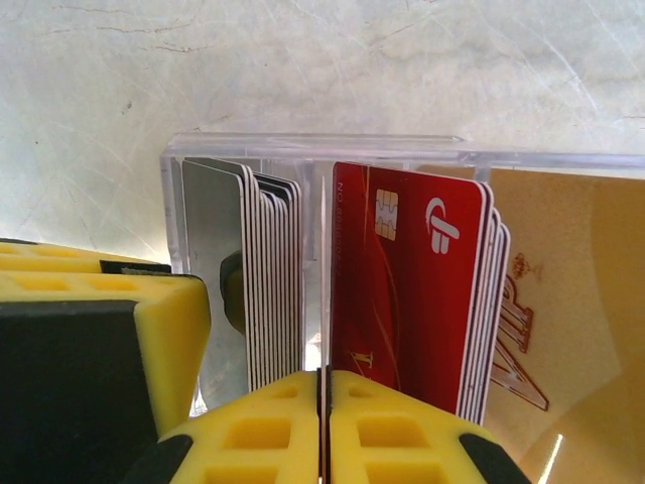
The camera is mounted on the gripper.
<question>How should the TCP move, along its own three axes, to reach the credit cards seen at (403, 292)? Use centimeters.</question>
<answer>right: 1.6 / up: 2.7 / forward: 0.2</answer>
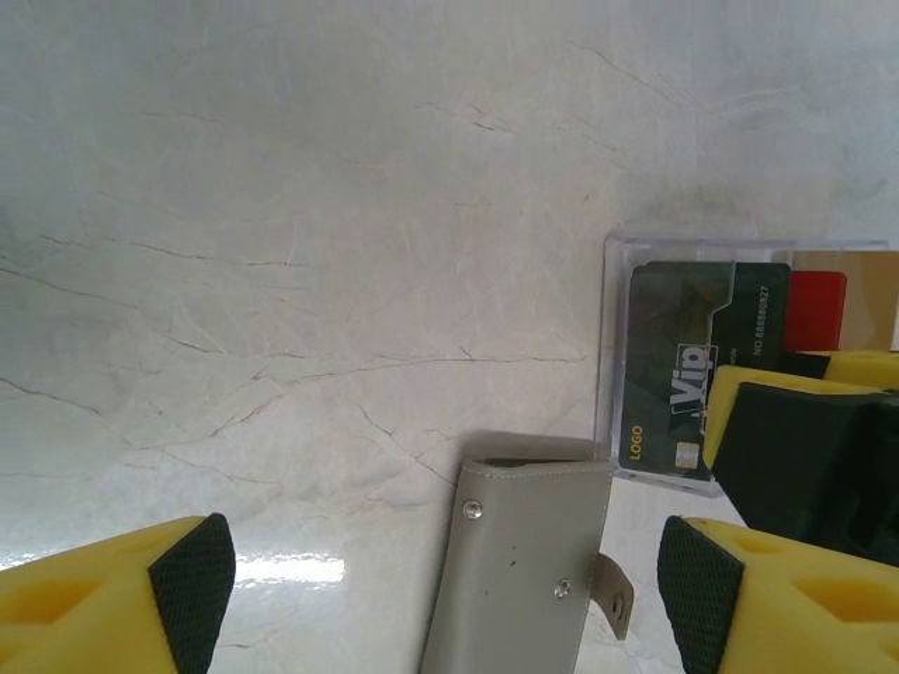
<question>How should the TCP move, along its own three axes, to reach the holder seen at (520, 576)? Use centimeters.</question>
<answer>right: 2.9 / down: 9.8 / forward: 7.8</answer>
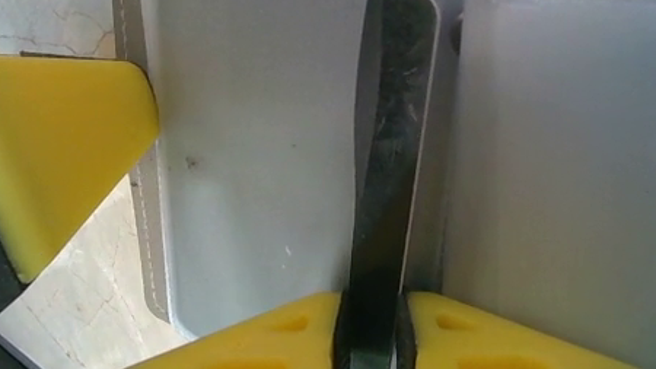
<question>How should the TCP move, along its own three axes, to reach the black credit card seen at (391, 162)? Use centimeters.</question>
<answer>right: 0.3 / up: 3.0 / forward: 0.0</answer>
